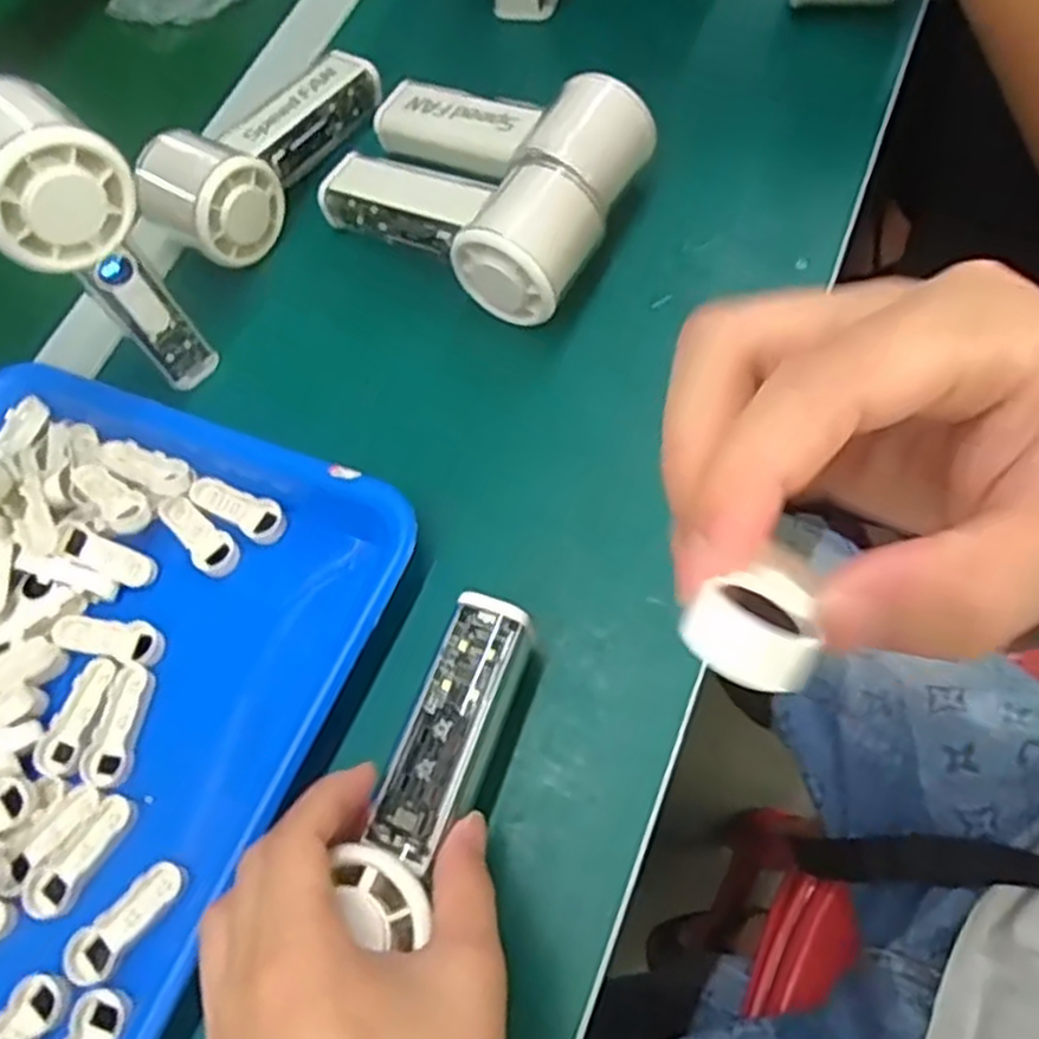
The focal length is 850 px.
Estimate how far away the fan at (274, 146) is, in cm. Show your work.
Endpoints: (336, 49), (189, 248)
Physical span ≈ 13.8 cm
Apparent span = sqrt((336 - 189)^2 + (248 - 49)^2) = 247 px
Distance from the camera = focal length * physical span / apparent span = 850 * 13.8 / 247 = 47.5 cm
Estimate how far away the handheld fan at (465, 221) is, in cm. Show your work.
Endpoints: (345, 155), (572, 282)
Physical span ≈ 13.3 cm
Apparent span = sqrt((572 - 345)^2 + (282 - 155)^2) = 260 px
Distance from the camera = focal length * physical span / apparent span = 850 * 13.3 / 260 = 43.5 cm
